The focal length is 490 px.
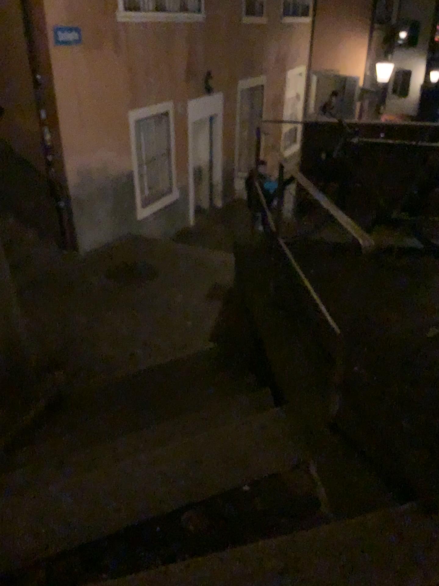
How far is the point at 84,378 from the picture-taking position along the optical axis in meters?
4.30

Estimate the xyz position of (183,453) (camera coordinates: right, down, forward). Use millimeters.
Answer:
(-149, 695, 2043)

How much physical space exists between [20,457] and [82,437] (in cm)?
31

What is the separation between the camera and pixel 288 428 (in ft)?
7.14

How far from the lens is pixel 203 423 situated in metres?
2.47

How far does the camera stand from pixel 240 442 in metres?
2.07

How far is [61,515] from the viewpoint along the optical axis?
1.73 meters

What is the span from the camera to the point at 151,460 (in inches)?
81.1

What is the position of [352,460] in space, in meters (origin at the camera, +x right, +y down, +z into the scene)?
(0.54, 0.69, 1.96)

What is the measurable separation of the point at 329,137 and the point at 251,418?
2.31 m

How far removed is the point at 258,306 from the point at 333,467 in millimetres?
1302

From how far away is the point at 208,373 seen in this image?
359cm

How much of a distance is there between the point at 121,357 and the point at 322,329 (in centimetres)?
256

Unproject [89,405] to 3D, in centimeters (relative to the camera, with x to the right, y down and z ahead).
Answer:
(-87, 80, 330)

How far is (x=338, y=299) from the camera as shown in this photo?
3.12m

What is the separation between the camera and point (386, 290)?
3.21m
